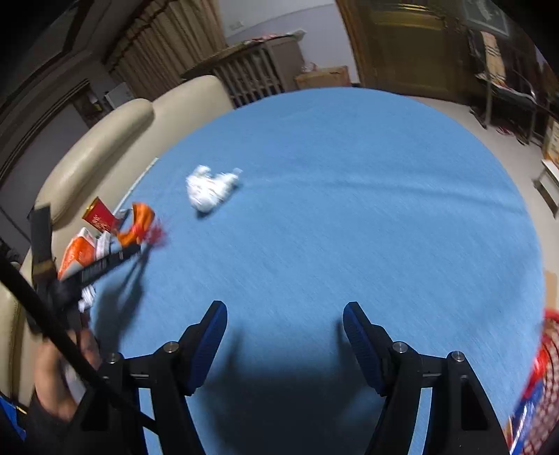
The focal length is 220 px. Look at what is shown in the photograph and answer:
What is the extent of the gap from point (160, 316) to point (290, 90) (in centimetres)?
212.9

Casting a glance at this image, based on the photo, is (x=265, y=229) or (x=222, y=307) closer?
(x=222, y=307)

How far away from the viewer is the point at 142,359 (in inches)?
2.61

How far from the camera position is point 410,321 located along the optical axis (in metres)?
0.123

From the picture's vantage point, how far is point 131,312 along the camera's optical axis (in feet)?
0.727

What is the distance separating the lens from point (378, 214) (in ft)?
0.601

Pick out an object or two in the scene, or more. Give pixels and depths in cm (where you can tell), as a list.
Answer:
- red mesh container [548,402]
- crumpled tissue [210,191]: 25.7 cm

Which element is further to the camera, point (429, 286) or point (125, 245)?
point (125, 245)

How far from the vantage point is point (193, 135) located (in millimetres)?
563

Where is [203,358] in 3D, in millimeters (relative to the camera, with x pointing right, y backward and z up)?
(-34, -79, -48)

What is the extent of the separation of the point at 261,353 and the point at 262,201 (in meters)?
0.168

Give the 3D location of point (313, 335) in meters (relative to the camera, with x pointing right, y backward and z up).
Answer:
(0.022, -0.143, -0.064)

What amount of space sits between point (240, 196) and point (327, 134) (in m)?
0.166

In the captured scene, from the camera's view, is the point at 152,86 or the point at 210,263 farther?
the point at 152,86

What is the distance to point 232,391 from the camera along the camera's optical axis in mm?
135

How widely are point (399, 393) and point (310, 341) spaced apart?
9.7 cm

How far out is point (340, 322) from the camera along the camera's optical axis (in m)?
0.143

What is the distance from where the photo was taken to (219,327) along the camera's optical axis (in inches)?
4.07
